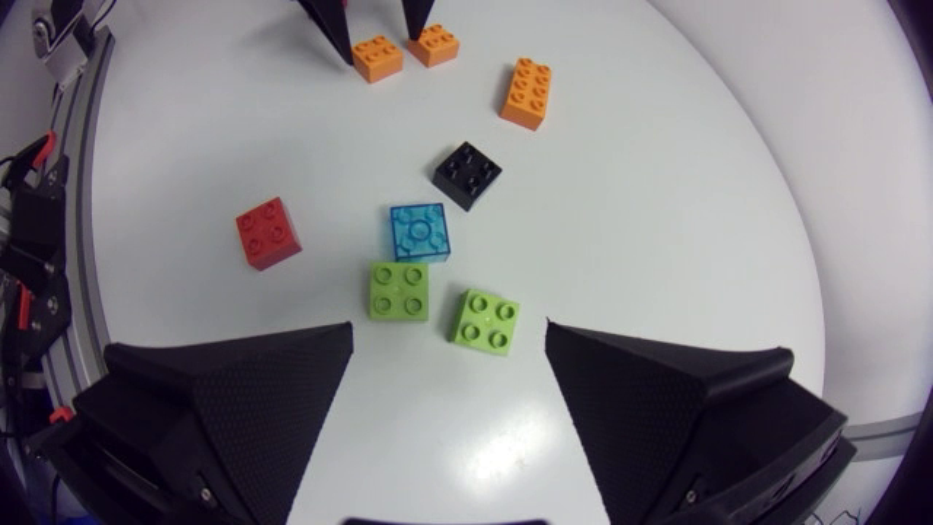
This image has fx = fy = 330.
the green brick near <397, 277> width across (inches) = 1.2
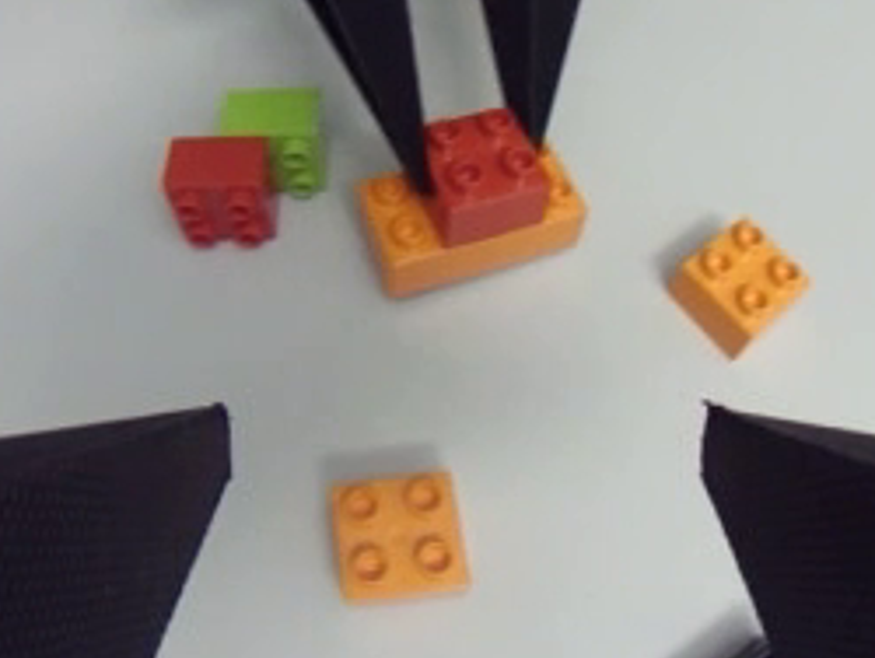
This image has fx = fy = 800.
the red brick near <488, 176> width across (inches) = 1.1
